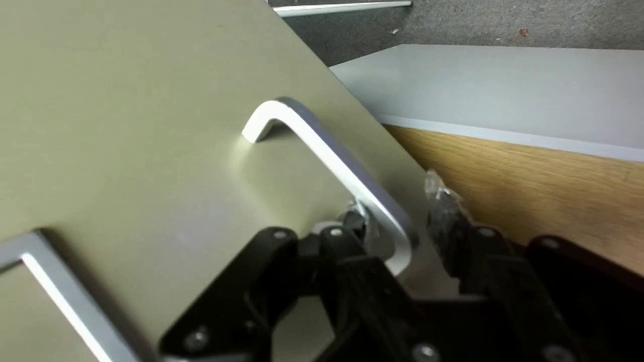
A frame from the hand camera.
Checking: how far is the drawer handle at (x=342, y=170) from my camera right now? (Unit: m) Just the number. 0.166
Tell me how far into the scene pixel (x=53, y=252) sits, measured from the camera. (Unit: m) Just the number. 0.131
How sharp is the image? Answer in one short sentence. The image is a bit soft and grainy, though the main shapes are still clear.
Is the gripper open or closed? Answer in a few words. At least partly open
how far the drawer handle at (x=342, y=170) from pixel (x=600, y=33)
(Unit: m) Just the number. 1.209
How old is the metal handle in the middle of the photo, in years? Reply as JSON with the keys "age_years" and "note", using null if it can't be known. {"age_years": null, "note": "The photo can't show how old the handle is."}
